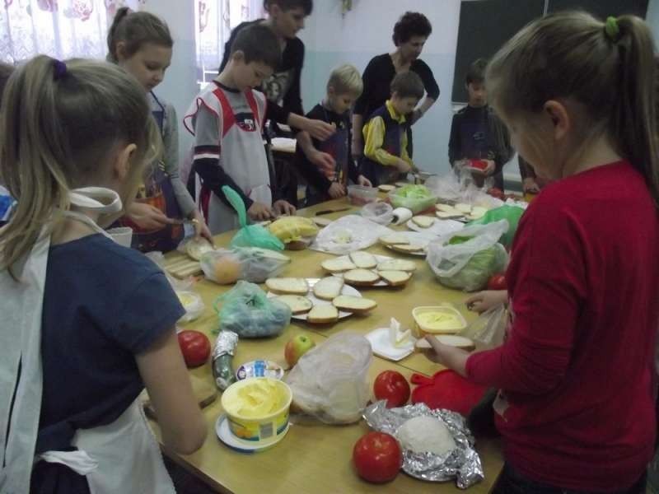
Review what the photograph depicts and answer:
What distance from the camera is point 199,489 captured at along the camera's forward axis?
1.41 meters

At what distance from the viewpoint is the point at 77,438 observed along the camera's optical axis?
2.55ft

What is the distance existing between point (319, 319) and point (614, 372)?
75 cm

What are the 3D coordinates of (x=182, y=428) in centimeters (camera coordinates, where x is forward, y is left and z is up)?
(84, 24, -30)

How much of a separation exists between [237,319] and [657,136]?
97cm

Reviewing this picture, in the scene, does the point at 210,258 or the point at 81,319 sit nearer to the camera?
the point at 81,319

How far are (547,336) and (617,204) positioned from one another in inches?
8.6

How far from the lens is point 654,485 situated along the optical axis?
163cm

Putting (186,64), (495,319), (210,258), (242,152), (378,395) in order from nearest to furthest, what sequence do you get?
(378,395) < (495,319) < (210,258) < (242,152) < (186,64)

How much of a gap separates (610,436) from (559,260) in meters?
0.34

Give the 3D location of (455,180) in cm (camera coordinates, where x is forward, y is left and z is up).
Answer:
(283, -70, 37)

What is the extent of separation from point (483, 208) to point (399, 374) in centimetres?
169

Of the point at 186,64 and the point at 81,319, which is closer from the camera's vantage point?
the point at 81,319

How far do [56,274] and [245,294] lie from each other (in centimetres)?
68

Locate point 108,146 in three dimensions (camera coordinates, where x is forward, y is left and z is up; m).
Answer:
(0.80, 0.35, 0.16)

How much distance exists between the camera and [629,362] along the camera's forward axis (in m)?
0.81

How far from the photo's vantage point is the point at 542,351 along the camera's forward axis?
30.1 inches

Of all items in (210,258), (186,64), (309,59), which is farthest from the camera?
(309,59)

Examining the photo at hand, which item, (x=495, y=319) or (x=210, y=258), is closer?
(x=495, y=319)

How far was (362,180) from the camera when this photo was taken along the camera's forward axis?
2.95 meters

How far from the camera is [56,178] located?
0.74 metres

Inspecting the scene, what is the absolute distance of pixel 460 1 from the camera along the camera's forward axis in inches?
189

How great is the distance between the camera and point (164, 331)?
0.75 meters
